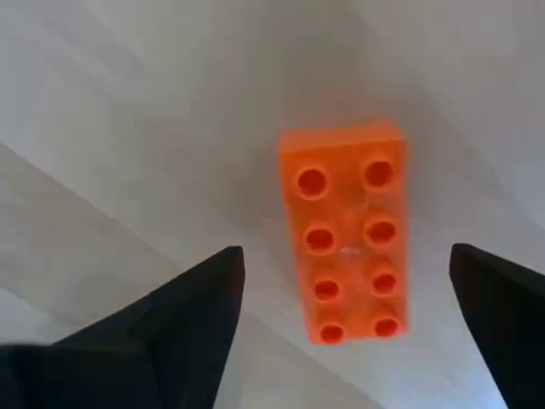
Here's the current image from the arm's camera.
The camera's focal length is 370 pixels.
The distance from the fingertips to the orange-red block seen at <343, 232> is 13 mm.
